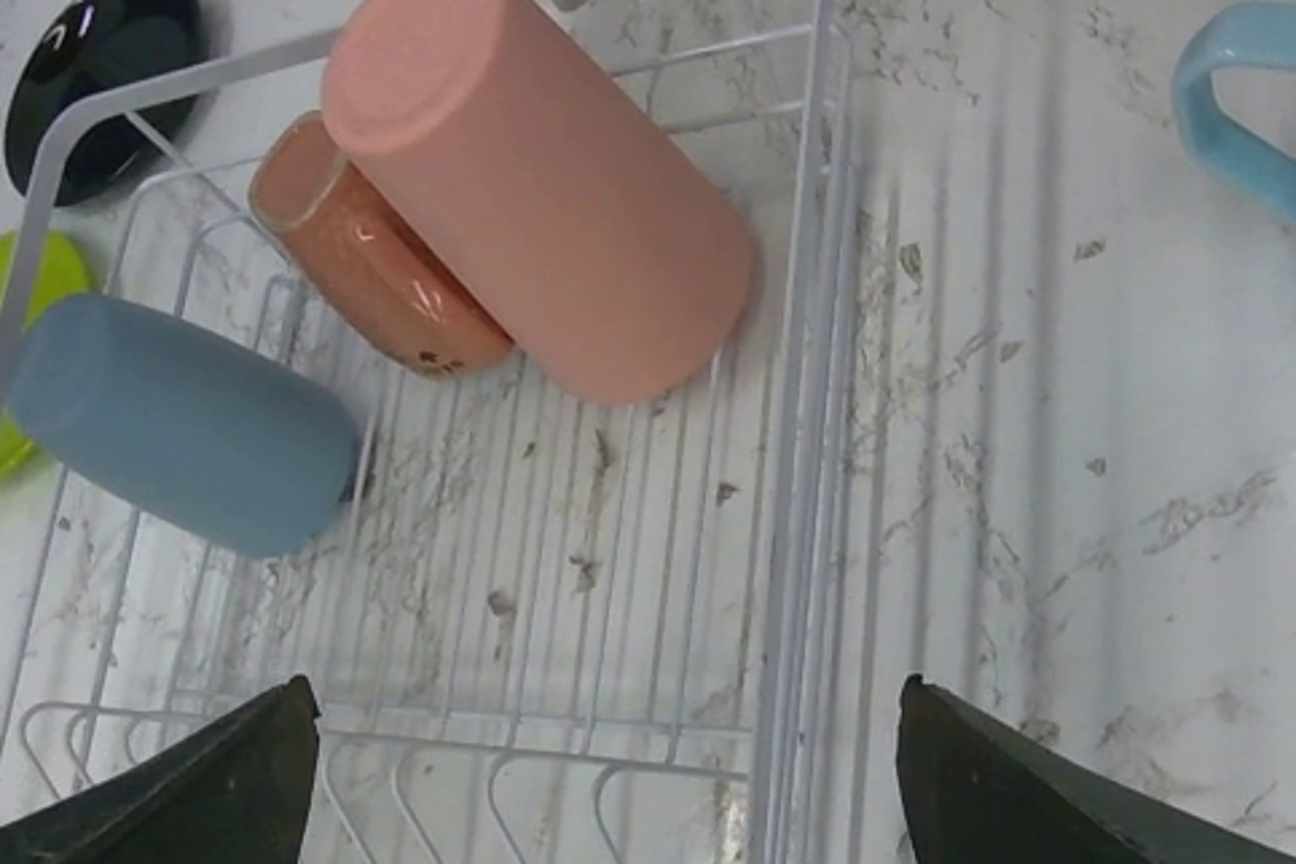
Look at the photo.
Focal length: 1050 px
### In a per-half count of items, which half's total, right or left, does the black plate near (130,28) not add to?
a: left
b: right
b

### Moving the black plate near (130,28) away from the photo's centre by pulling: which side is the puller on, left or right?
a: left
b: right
a

